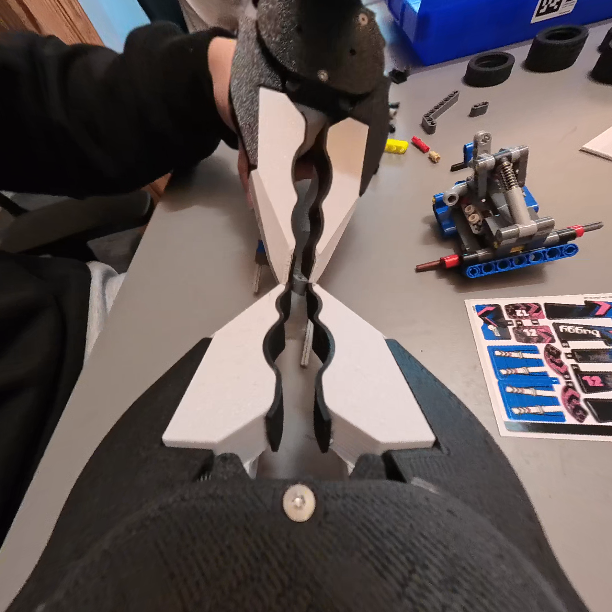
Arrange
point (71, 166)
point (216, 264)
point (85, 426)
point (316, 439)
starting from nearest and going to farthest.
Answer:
point (316, 439)
point (85, 426)
point (216, 264)
point (71, 166)

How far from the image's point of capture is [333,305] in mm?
112

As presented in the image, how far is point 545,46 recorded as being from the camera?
278mm

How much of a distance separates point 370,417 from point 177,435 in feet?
0.152

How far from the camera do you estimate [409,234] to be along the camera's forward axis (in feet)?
0.705

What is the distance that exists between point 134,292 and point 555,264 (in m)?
0.314

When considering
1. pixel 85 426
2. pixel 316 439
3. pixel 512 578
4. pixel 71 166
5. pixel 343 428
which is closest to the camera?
pixel 512 578

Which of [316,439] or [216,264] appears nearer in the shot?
[316,439]

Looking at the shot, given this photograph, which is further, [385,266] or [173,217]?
[173,217]

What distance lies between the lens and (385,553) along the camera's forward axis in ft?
0.143

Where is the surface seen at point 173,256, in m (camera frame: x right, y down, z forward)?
(-0.122, -0.045, 0.252)

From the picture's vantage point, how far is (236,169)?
0.308 metres

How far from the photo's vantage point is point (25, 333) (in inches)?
9.22

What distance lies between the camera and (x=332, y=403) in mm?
72

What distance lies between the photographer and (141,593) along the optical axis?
0.127 feet

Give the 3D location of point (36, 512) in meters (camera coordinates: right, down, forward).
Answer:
(-0.158, 0.121, 0.156)

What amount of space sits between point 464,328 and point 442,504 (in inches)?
5.53

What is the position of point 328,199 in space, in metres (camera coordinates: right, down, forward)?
(0.012, -0.059, 0.154)

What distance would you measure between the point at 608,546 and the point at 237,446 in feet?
0.517

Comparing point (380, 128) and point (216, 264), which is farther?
point (216, 264)

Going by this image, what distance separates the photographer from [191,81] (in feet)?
0.659

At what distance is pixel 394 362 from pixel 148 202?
0.417 meters

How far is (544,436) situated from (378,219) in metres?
0.173
